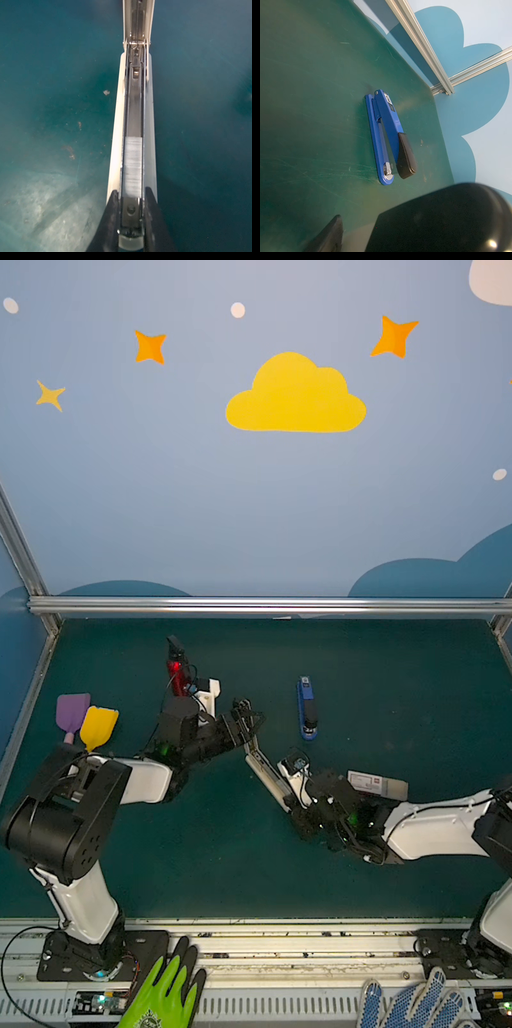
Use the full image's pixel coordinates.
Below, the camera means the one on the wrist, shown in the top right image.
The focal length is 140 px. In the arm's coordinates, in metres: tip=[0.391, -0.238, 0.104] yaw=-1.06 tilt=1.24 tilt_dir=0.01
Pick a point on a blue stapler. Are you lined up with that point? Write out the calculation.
Blue stapler: pixel (393, 126)
Spot straight below the gripper: (317, 222)
Gap right in the image ≈ 0.065 m
Gap up in the image ≈ 0.122 m
Image right, in the arm's axes = (cos(yaw), sin(yaw)) = (cos(-1.06), sin(-1.06)) = (0.489, -0.872)
Image up, in the arm's axes = (-sin(yaw), cos(yaw)) = (0.872, 0.489)
Move = gap right * image right + gap up * image up = 0.065 * (0.489, -0.872) + 0.122 * (0.872, 0.489) = (0.138, 0.003) m
New position = tip + move = (0.391, -0.238) + (0.138, 0.003) = (0.529, -0.235) m
Distance to move = sqrt(0.138^2 + 0.003^2) = 0.138 m
Lined up (within 0.02 m)? 0.138 >= 0.02, so no
